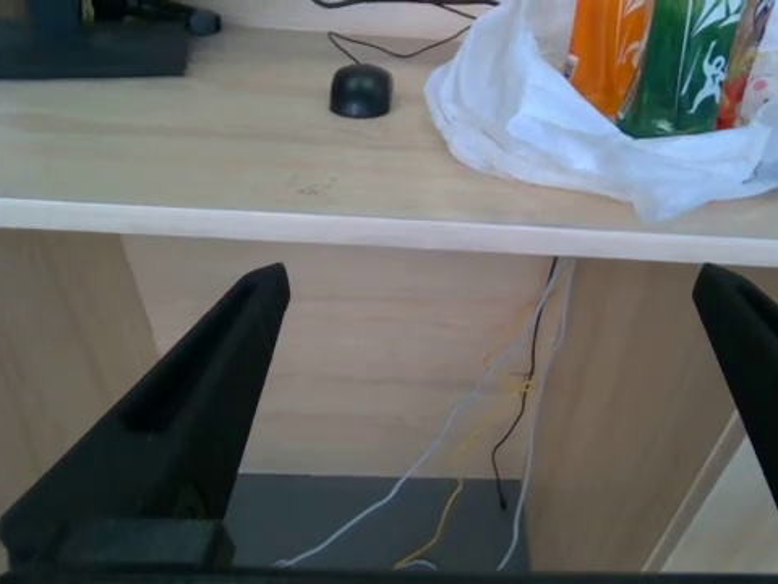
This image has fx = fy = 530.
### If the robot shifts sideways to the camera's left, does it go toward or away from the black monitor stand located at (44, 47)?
toward

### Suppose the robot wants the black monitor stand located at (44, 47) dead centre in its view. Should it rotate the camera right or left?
left

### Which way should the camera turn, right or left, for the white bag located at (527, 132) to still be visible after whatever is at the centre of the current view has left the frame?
right

